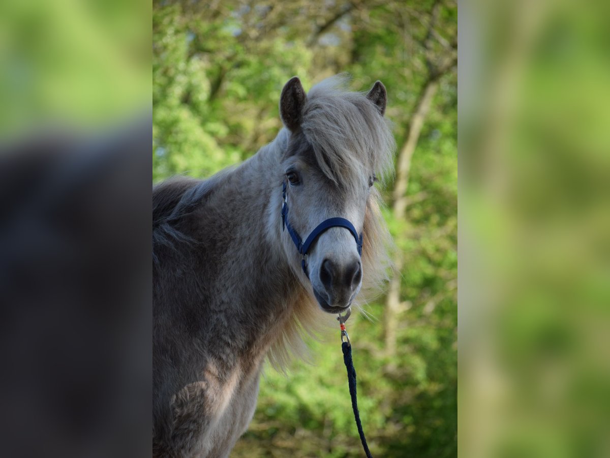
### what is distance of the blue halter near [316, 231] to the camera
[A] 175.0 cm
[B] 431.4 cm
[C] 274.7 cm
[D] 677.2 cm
[A] 175.0 cm

